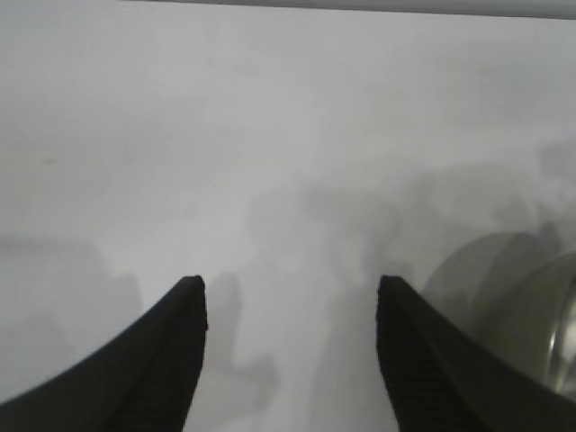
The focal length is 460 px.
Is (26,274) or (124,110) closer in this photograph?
(26,274)

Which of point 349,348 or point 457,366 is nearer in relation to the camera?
point 457,366

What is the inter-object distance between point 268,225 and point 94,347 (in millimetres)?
107

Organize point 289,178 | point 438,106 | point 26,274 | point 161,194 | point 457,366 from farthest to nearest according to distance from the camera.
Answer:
point 438,106, point 289,178, point 161,194, point 26,274, point 457,366

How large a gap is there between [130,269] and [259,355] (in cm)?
8.0

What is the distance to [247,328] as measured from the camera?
0.25 m

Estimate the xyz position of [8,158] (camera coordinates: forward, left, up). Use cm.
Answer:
(22.2, 13.5, 2.1)

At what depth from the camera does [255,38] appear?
11.71 inches

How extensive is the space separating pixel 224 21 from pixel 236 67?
0.105ft

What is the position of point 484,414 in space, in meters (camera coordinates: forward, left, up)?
(0.065, -0.027, -0.029)

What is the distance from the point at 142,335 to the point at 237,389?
163 millimetres

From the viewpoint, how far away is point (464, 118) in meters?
0.36

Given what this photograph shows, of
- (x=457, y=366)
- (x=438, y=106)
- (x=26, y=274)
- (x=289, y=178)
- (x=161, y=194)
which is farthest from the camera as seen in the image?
(x=438, y=106)

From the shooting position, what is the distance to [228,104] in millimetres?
277

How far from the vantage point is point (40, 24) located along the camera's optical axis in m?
0.24

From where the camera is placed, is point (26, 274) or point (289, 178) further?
point (289, 178)

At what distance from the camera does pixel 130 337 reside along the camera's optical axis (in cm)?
8.8

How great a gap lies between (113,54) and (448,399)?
247mm

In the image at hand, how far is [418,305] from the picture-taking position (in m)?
0.10

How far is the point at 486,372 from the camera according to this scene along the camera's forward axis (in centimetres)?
7.8

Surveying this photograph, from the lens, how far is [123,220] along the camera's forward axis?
23.6cm

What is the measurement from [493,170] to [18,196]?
312 millimetres

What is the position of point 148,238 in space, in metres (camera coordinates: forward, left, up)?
(0.239, 0.074, -0.017)
